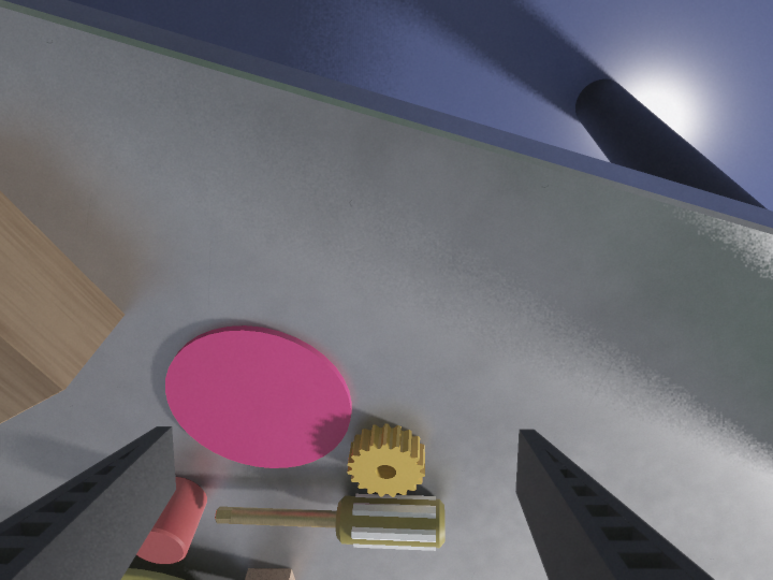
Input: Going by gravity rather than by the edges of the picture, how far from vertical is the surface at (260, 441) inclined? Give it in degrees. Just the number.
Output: 90
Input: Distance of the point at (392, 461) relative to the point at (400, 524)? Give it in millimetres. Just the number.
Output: 44
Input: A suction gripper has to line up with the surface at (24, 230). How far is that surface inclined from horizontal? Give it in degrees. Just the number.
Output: 90
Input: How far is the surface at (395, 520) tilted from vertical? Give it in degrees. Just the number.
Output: 37
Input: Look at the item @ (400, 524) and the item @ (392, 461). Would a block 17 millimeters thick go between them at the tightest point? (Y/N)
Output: N
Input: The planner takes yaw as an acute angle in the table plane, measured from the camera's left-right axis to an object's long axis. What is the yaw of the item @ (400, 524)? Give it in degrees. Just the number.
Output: 2
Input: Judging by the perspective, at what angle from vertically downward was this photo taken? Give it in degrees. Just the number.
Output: 33
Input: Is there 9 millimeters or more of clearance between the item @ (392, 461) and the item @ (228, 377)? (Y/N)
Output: N
